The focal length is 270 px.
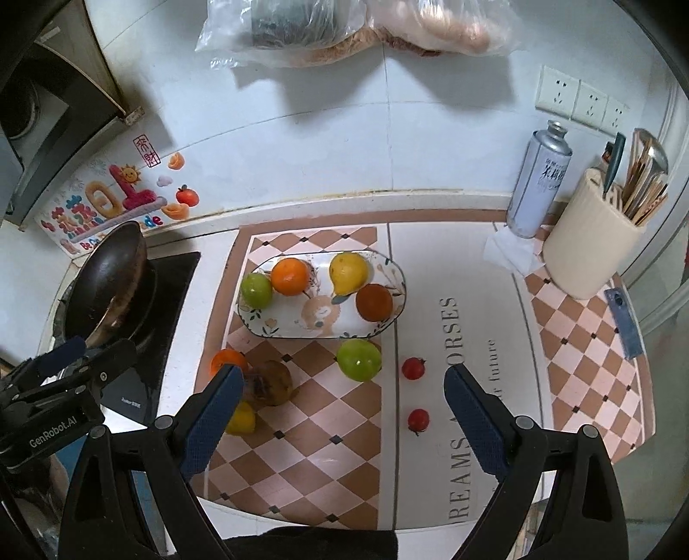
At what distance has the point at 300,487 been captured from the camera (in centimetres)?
29.3

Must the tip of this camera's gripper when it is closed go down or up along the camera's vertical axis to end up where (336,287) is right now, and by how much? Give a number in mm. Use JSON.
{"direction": "up", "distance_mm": 44}

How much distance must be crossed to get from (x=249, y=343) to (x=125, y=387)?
325mm

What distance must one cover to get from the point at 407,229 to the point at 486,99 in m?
0.30

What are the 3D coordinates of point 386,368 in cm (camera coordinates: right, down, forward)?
(6.4, 10.9, 36.9)

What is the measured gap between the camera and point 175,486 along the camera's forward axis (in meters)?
0.04

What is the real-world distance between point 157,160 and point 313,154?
0.33 metres

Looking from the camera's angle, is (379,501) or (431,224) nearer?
(379,501)

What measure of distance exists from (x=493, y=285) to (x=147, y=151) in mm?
717

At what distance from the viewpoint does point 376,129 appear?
1.248 feet

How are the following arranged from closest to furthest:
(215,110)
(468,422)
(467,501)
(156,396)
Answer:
1. (468,422)
2. (467,501)
3. (215,110)
4. (156,396)

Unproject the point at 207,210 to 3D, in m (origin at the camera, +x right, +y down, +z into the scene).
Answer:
(-0.315, -0.191, 0.543)

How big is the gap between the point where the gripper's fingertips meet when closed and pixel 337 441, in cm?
25.7

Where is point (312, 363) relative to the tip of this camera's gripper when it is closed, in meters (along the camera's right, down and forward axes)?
(-0.046, 0.070, 0.260)

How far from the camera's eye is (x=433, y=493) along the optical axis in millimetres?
264

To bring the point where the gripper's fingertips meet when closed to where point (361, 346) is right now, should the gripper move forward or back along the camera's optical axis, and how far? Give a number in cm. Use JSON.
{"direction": "forward", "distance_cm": 21.2}

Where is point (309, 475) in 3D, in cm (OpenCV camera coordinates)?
(-4.5, 25.2, 30.1)

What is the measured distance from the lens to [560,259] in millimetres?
355

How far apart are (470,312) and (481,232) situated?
18.4cm

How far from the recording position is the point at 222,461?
320 mm

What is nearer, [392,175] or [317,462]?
[317,462]

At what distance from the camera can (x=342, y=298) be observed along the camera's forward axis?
0.43 m

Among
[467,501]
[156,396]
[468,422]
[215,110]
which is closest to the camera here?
[468,422]

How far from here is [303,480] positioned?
298 millimetres

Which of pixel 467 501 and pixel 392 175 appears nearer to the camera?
pixel 467 501

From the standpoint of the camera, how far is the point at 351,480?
0.957 ft

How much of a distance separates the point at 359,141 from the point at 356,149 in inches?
0.70
